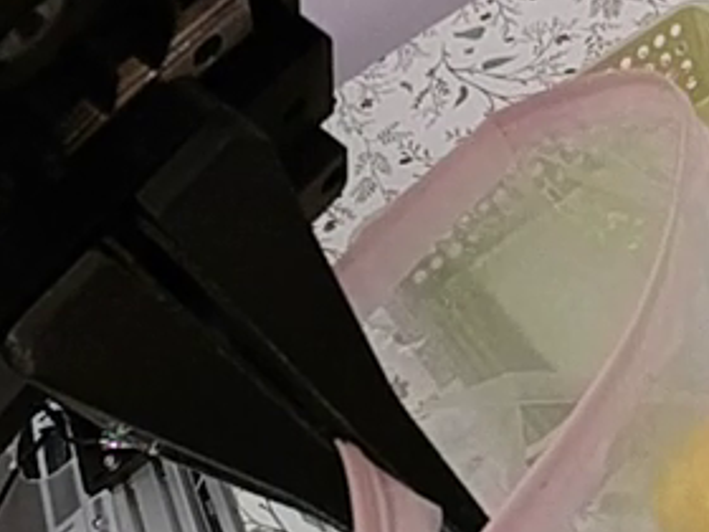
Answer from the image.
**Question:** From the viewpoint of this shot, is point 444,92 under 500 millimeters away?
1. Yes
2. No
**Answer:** 2. No

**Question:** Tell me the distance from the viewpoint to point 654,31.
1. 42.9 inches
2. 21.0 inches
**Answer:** 2. 21.0 inches

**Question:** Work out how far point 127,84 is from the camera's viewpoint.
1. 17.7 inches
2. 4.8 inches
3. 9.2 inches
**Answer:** 2. 4.8 inches

